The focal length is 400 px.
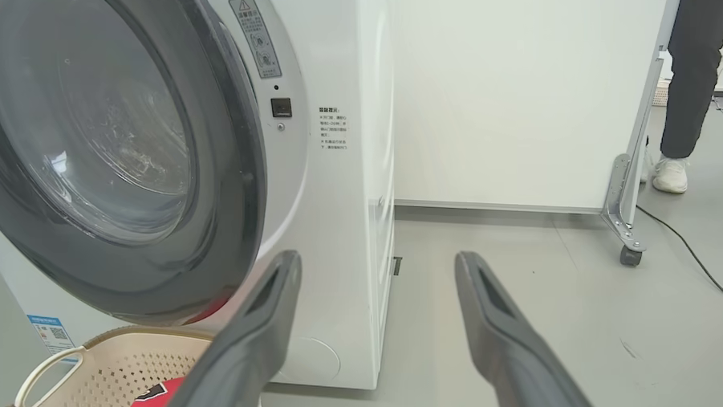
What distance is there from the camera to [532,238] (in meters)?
1.11

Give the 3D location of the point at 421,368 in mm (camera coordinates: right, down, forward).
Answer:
(109, 299, 677)

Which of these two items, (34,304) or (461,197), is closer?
(34,304)

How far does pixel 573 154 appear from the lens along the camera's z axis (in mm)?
1045

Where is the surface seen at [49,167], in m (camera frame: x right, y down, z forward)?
(-0.420, -0.049, 0.528)

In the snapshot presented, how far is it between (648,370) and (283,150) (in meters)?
0.72

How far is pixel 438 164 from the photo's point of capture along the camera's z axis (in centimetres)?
111.4

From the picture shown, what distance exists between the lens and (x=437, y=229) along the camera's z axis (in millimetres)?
1179

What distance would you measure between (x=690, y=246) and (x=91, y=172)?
1358 millimetres

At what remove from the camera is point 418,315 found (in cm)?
81.6

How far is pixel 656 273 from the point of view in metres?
0.92

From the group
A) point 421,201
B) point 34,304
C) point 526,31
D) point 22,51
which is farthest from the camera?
point 421,201

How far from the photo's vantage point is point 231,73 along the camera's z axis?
1.018 ft

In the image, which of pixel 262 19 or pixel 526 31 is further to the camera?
pixel 526 31

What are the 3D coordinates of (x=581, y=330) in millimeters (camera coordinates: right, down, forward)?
(442, 253, 751)

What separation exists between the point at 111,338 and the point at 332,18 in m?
0.55

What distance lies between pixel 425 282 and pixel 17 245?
0.76 m

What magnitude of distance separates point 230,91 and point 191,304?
0.26 metres

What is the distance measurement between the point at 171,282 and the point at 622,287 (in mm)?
929

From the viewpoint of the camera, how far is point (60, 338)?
63.9 cm

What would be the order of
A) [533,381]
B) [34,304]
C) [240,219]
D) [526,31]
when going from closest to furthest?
[533,381] < [240,219] < [34,304] < [526,31]

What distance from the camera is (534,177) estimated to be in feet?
3.55

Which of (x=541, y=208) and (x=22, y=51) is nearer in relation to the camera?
(x=22, y=51)
